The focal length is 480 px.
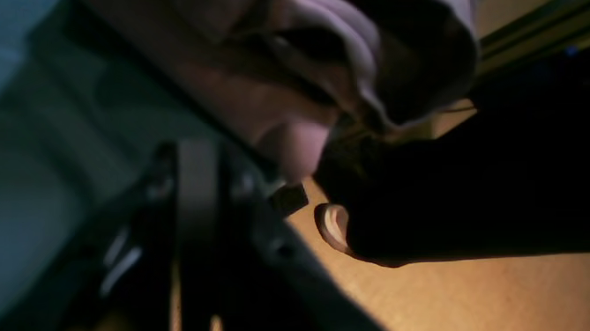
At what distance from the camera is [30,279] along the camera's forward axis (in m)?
0.176

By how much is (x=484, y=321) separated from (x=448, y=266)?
0.621 ft

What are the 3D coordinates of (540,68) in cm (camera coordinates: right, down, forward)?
(36.2, -14.3, 83.9)

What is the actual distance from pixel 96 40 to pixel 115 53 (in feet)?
0.033

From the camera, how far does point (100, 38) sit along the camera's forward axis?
0.721 ft

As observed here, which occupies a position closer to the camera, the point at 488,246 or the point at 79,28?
the point at 79,28

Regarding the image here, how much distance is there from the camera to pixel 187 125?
233mm

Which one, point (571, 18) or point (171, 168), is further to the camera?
point (571, 18)

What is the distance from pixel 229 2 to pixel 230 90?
0.169 ft

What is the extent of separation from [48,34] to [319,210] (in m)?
1.018

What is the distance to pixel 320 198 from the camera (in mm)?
1225

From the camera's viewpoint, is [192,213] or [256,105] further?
[256,105]

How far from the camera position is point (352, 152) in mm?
1218

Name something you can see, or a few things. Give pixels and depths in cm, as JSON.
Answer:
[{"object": "T-shirt", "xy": [293, 11], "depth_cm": 17.8}]

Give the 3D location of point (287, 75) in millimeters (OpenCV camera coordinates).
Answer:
(-5, -41, 230)

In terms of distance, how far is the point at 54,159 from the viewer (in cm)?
19.3

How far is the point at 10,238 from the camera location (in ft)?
0.576

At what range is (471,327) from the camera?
4.450 feet
